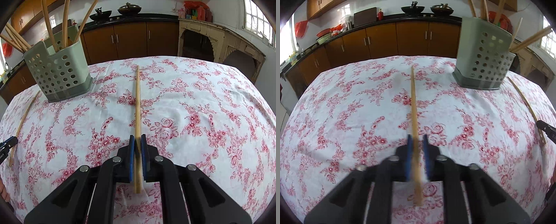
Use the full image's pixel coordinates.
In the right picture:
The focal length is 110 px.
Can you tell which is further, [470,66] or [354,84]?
[354,84]

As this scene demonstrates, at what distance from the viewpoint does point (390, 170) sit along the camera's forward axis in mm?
69

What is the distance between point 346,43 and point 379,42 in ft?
1.645

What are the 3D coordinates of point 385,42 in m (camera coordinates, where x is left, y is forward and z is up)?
(0.391, 1.060, 0.865)

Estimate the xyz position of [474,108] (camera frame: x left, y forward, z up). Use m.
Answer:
(-0.098, 0.165, 0.007)

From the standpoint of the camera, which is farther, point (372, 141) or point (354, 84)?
point (354, 84)

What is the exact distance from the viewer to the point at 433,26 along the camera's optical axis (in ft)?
3.003

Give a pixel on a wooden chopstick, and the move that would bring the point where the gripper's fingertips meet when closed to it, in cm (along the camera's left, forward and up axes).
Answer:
(413, 106), offset (0.6, 3.5, 4.3)

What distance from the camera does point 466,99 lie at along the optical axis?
0.582ft

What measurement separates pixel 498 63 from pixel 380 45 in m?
1.347

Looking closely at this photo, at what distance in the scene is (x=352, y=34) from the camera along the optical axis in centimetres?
88.3

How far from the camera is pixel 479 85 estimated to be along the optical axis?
0.637 feet

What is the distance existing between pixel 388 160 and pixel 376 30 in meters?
1.400

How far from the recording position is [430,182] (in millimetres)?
97

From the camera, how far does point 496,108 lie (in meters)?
0.167

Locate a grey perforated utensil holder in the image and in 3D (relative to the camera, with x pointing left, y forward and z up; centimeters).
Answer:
(483, 56), at (-11.9, 14.4, 10.0)

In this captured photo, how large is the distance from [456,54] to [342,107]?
145.0 cm

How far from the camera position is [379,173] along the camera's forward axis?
6.4cm

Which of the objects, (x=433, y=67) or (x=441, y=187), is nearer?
(x=441, y=187)
